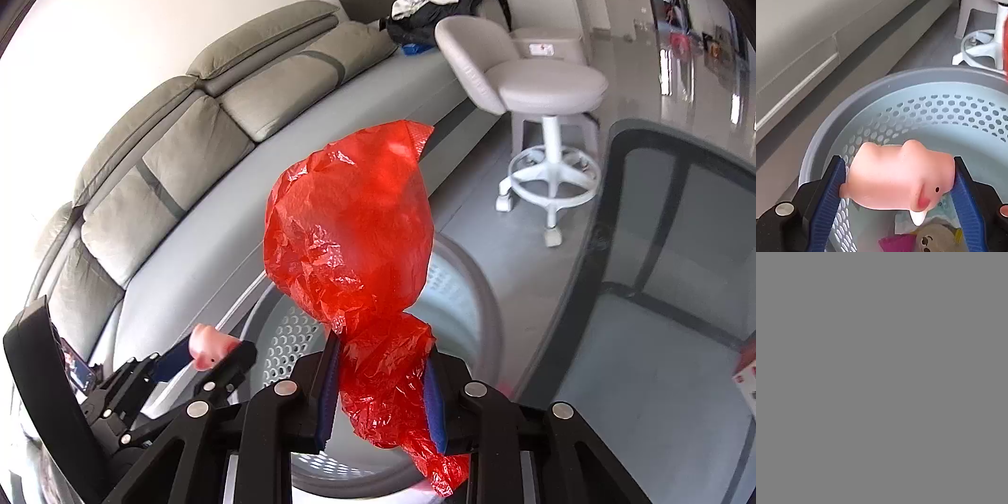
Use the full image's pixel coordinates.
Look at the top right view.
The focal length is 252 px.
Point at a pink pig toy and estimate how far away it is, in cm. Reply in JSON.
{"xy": [899, 177], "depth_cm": 9.6}
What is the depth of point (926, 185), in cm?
9.5
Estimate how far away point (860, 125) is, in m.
0.28
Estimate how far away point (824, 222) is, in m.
0.08
